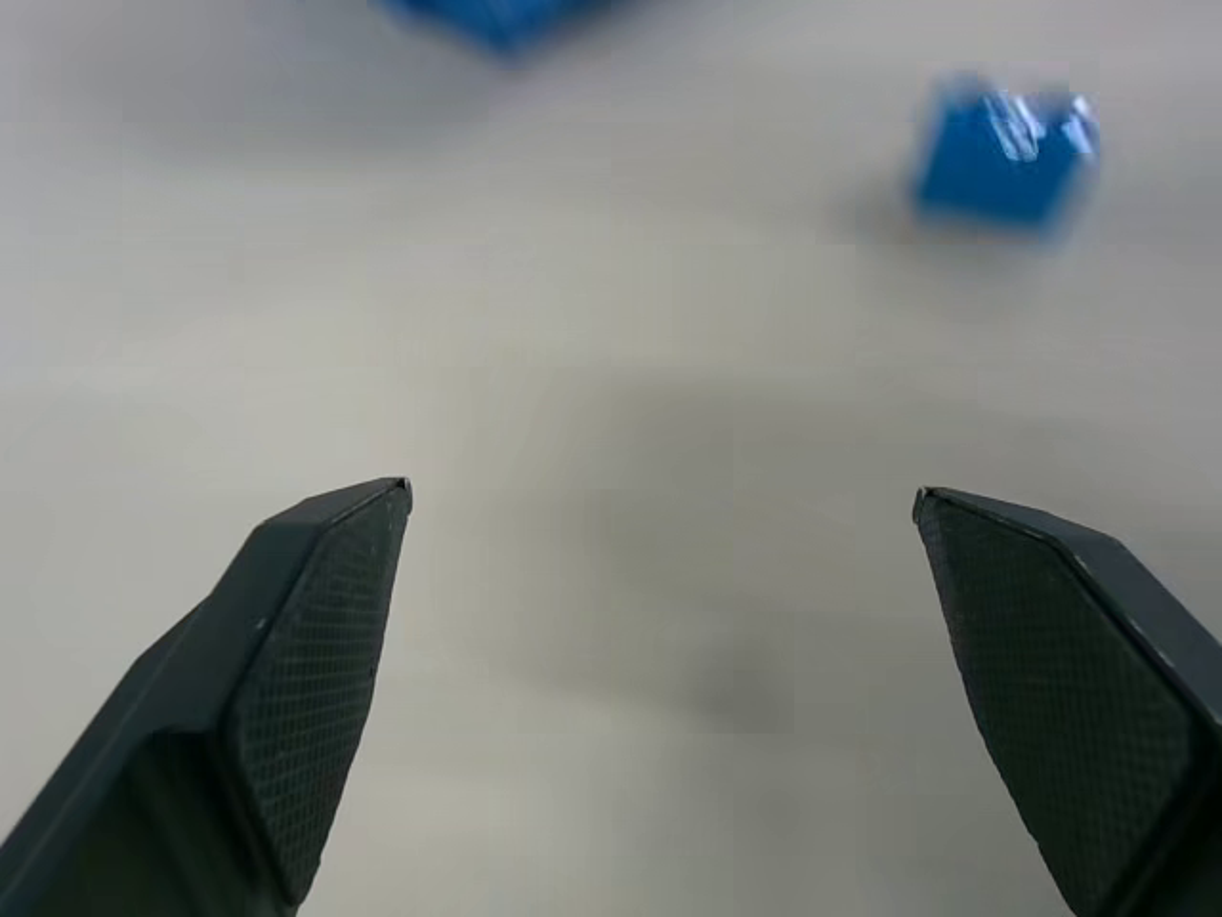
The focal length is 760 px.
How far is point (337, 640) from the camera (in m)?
0.075
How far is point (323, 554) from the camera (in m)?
0.071
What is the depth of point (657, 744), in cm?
8.1
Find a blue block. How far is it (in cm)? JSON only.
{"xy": [1012, 157], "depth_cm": 16.2}
